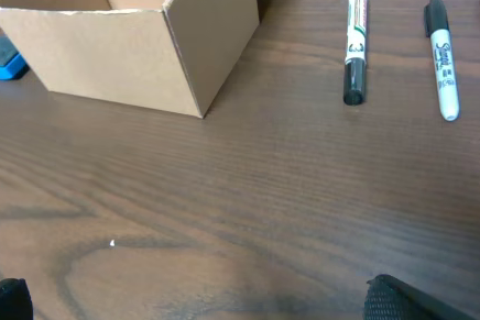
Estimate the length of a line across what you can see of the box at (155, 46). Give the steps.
Physical span: about 21.0 cm
Endpoints: (17, 46), (243, 46)
Span in the image = 243 - 17 = 226 px
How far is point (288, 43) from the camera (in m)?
0.327
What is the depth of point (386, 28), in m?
0.304
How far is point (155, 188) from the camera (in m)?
0.268
